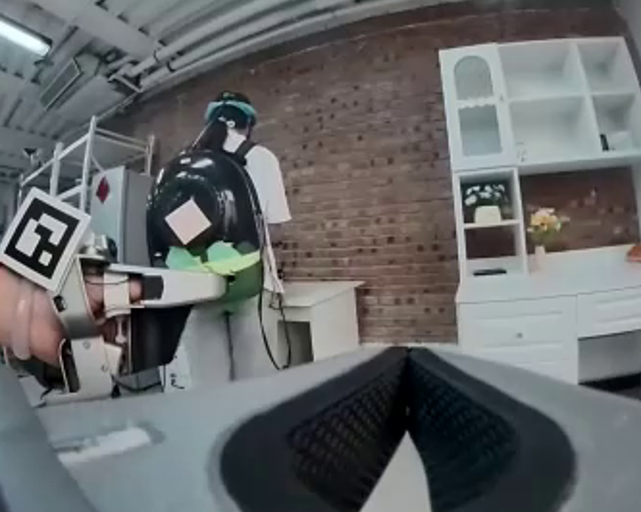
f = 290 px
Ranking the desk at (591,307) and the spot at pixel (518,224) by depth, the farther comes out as the spot at pixel (518,224).
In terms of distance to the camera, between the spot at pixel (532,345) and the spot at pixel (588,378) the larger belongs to the spot at pixel (588,378).
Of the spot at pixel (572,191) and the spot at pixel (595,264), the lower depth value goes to the spot at pixel (595,264).
